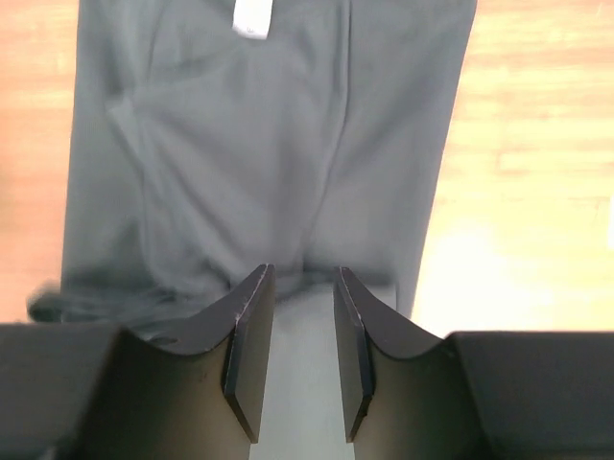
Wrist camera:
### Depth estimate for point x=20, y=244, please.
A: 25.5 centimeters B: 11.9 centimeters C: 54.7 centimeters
A

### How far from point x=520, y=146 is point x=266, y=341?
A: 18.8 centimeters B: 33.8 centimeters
A

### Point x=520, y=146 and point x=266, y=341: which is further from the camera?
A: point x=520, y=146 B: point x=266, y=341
A

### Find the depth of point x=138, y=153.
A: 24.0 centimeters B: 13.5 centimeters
A

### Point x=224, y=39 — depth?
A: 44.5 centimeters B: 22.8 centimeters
B

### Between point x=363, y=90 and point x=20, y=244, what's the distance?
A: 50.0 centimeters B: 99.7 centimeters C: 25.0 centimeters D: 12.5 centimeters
C

